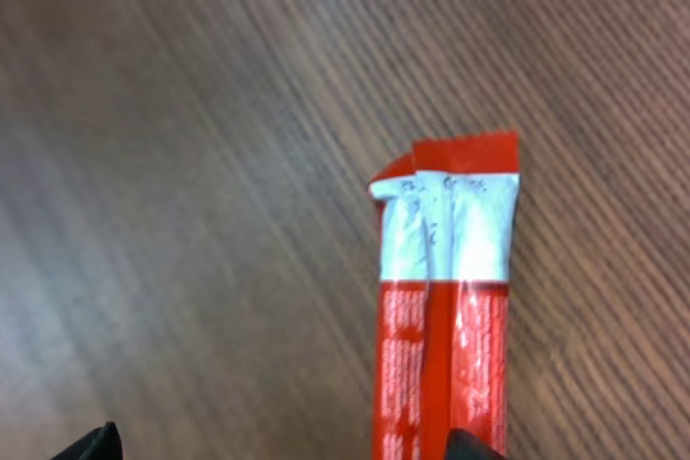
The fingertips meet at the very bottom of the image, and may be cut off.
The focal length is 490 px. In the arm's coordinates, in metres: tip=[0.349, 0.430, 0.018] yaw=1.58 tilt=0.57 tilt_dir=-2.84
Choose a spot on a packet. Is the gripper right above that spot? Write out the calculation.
Packet: pixel (446, 190)
Where the gripper would land: (301, 424)
Offset right in the image ≈ 0.035 m
Offset up in the image ≈ 0.055 m
Image right, in the arm's axes = (cos(yaw), sin(yaw)) = (cos(1.58), sin(1.58)) = (-0.009, 1.000)
Image up, in the arm's axes = (-sin(yaw), cos(yaw)) = (-1.000, -0.009)
Move = offset right * image right + offset up * image up = 0.035 * (-0.009, 1.000) + 0.055 * (-1.000, -0.009) = (-0.055, 0.035) m
Goal = tip + move = (0.349, 0.430) + (-0.055, 0.035) = (0.294, 0.465) m
Length of the move = sqrt((-0.055)^2 + 0.035^2) = 0.065 m
Lined up (within 0.02 m)? 0.065 >= 0.02, so no
